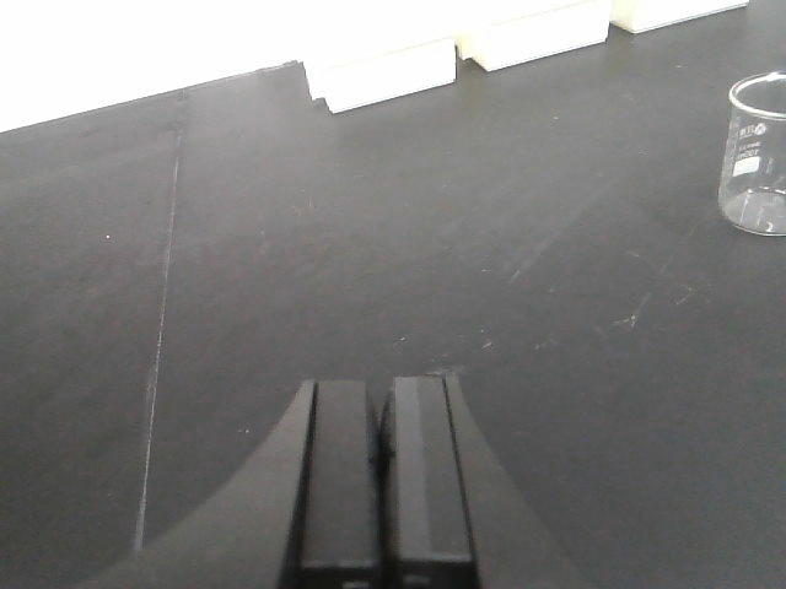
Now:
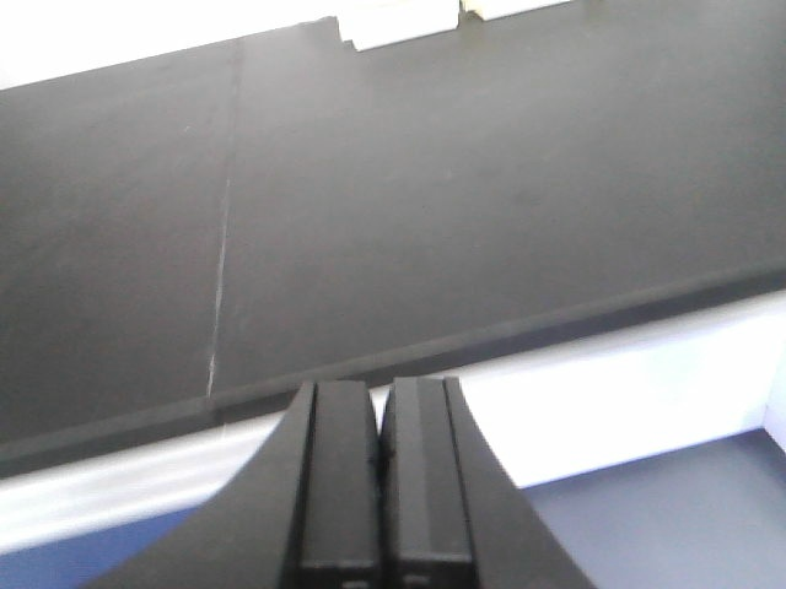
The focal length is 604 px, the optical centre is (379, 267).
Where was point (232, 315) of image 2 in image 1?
out of view
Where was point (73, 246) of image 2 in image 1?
out of view
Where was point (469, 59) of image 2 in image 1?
[479, 130]
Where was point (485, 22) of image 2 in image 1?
[488, 74]
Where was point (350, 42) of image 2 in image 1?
[322, 100]
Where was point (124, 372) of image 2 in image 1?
out of view
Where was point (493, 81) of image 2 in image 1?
[518, 168]
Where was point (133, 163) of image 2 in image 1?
[28, 300]
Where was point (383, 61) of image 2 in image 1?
[366, 131]
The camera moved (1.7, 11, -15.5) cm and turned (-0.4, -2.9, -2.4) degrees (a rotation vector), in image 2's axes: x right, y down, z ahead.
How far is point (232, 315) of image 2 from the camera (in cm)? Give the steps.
Match in image 1: out of view, so can't triangulate
Estimated depth ≈ 37.3 cm
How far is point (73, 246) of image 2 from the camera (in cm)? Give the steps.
Match in image 1: out of view, so can't triangulate
Estimated depth ≈ 47.6 cm
